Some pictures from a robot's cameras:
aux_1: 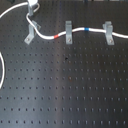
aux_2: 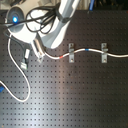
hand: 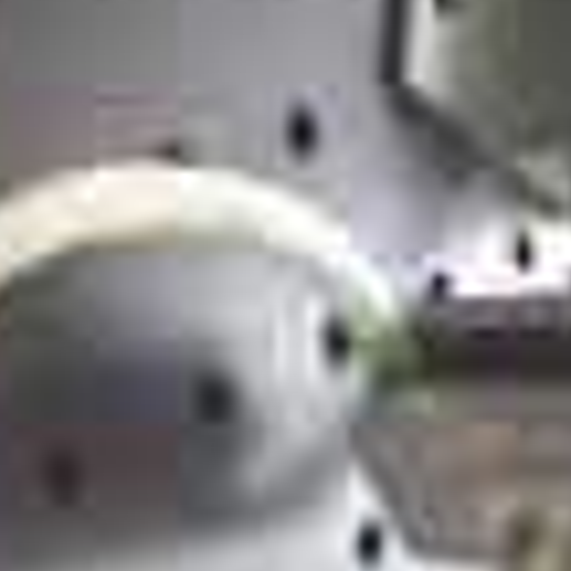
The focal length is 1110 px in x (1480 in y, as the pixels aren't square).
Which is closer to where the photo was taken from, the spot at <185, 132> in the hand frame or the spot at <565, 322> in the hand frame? The spot at <565, 322> in the hand frame
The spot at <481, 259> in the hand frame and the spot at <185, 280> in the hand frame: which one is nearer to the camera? The spot at <185, 280> in the hand frame
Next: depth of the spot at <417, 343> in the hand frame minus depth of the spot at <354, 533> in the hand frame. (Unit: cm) Approx. -3.0 cm
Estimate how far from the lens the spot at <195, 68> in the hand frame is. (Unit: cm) Approx. 15.5 cm
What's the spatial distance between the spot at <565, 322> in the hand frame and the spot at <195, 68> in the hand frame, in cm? Approx. 5.8 cm
